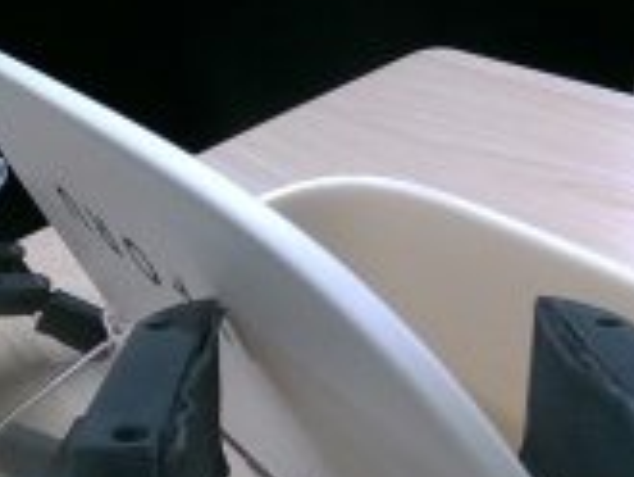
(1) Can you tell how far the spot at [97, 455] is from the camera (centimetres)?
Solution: 7.1 cm, roughly.
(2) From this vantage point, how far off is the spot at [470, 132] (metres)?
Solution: Depth: 0.567 m.
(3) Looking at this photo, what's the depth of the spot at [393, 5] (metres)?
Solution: The depth is 1.164 m.
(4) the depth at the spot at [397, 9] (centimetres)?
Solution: The camera is 116.8 cm from the spot at [397, 9].
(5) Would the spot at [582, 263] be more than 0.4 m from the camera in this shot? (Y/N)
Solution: N.
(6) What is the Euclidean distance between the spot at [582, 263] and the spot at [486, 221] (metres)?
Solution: Close to 0.029 m.
